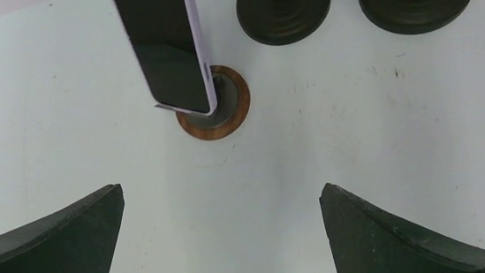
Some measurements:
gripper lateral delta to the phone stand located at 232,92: Right: 1.2 centimeters.
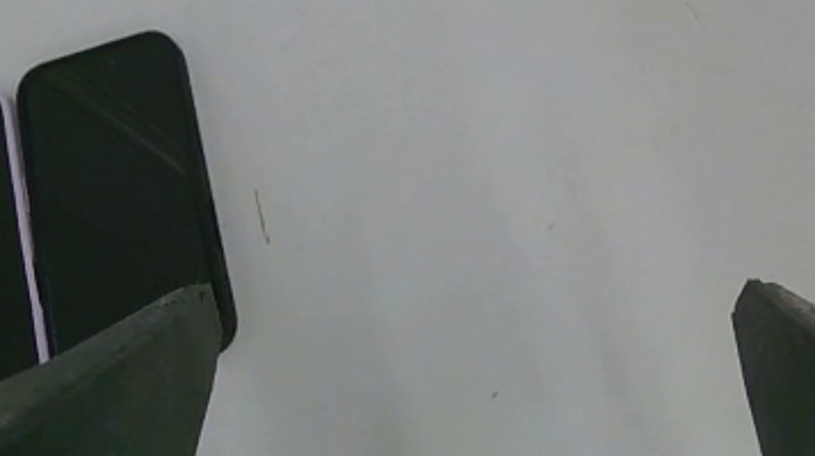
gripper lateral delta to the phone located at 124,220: Left: 15.1 centimeters.
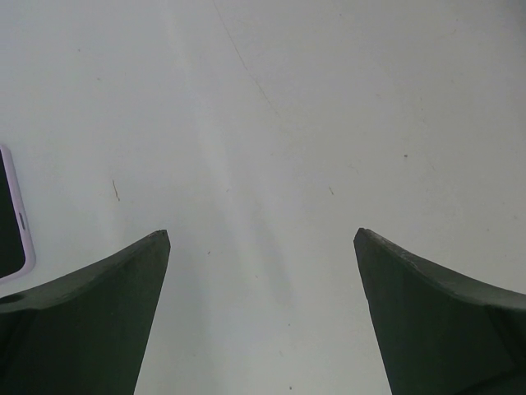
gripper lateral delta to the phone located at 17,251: Left: 24.5 centimeters.
